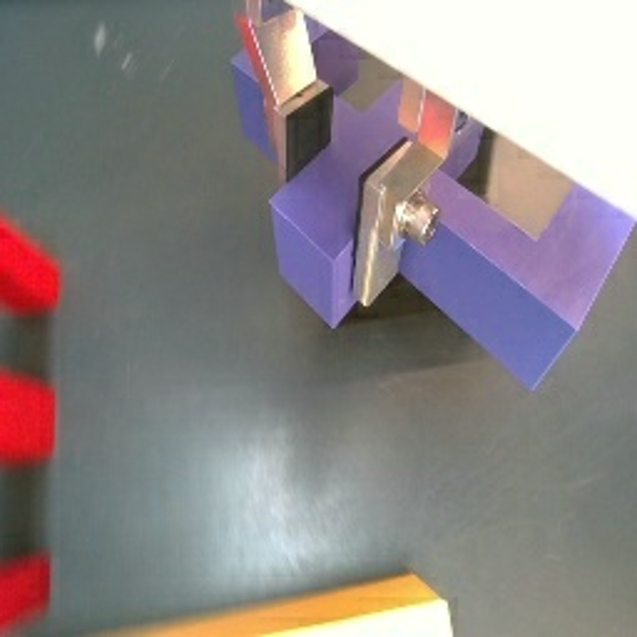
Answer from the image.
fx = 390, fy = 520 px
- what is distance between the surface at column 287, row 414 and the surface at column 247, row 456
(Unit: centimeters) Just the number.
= 3.1
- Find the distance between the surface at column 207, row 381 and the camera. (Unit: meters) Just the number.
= 0.247
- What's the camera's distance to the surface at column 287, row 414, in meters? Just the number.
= 0.245
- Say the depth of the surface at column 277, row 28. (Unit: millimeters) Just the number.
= 127
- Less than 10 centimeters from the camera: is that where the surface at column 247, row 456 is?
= nope
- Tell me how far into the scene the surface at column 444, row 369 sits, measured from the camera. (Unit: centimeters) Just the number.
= 25.5
